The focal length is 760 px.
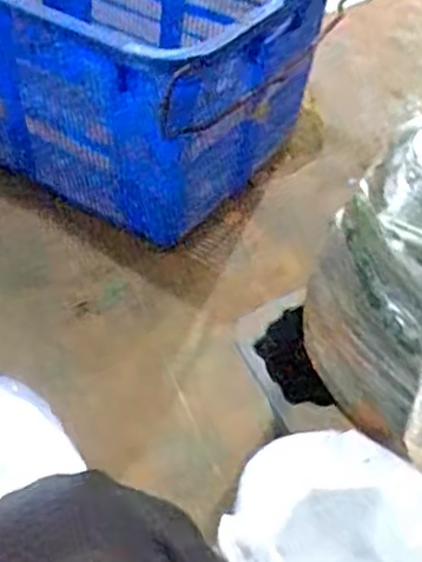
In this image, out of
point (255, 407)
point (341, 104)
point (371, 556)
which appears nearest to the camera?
point (371, 556)

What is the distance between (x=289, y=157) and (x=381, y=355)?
623 mm

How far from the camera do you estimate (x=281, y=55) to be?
1.097 m

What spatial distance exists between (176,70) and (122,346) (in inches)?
15.12

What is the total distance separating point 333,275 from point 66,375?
1.287ft

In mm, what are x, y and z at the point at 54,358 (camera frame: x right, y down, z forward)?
(-215, 107, 1032)

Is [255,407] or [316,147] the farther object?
[316,147]

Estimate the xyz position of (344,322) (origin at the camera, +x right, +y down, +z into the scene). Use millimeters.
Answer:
(136, 42, 789)

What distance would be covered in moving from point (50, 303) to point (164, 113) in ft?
1.021

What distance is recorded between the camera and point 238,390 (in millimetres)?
1034

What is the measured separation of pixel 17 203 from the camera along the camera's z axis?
3.912 ft

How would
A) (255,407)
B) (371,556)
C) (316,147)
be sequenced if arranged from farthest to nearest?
(316,147)
(255,407)
(371,556)

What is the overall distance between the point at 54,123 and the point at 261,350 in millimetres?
496

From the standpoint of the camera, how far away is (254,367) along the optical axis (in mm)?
852

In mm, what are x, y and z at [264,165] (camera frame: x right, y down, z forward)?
(87, -188, 1244)

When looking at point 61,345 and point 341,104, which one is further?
point 341,104

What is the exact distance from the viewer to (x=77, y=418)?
975 mm

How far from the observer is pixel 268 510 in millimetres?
682

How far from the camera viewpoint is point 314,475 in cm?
69.6

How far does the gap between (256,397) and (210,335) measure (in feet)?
0.362

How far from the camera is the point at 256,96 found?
1.102m

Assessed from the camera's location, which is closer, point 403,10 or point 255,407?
point 255,407

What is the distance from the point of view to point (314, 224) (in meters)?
1.220
